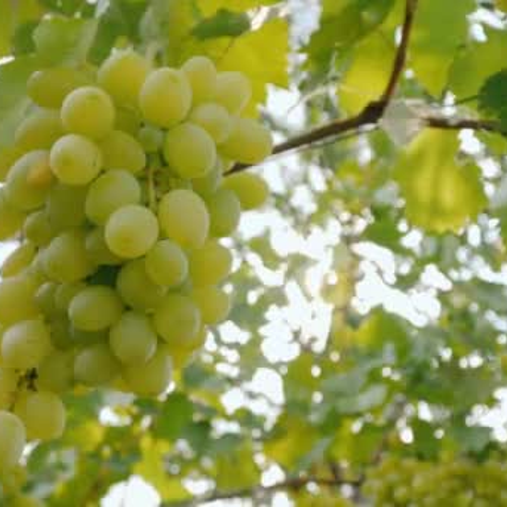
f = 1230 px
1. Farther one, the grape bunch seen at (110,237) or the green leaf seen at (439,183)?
The green leaf
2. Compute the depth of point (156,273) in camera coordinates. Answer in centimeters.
43.9 cm
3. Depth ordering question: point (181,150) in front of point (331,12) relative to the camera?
Yes
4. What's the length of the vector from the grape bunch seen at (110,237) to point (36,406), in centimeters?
7.4 cm
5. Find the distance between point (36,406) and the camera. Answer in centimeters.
45.6 cm
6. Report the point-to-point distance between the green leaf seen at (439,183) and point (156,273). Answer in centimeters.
40.7 cm
